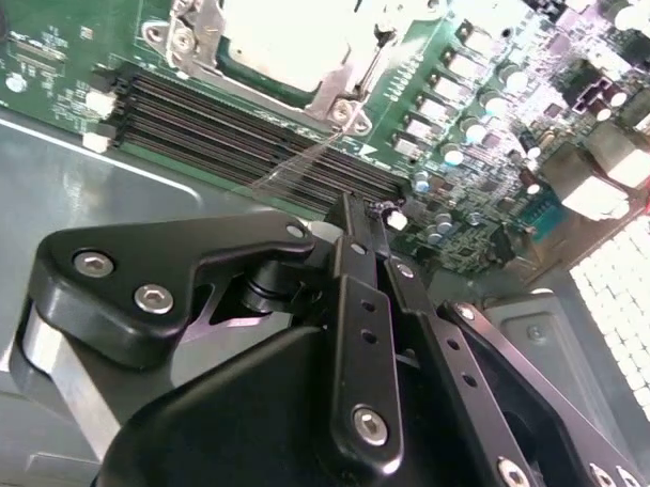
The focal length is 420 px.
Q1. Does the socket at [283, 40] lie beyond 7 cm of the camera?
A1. Yes.

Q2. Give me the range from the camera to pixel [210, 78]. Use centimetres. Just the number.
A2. 17.7

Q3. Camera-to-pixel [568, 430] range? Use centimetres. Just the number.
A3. 8.6

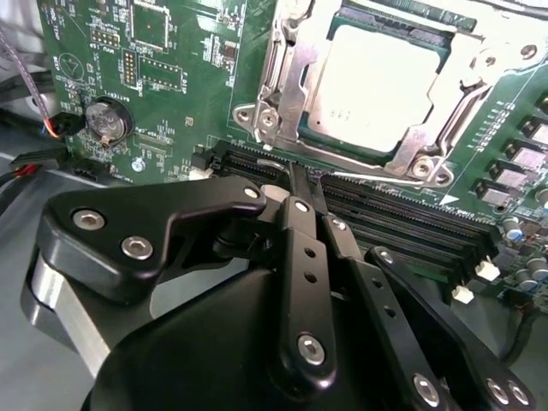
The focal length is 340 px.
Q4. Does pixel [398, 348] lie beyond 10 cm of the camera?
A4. No.

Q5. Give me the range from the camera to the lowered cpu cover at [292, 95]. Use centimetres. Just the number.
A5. 13.6

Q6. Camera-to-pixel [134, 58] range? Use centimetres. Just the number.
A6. 14.8

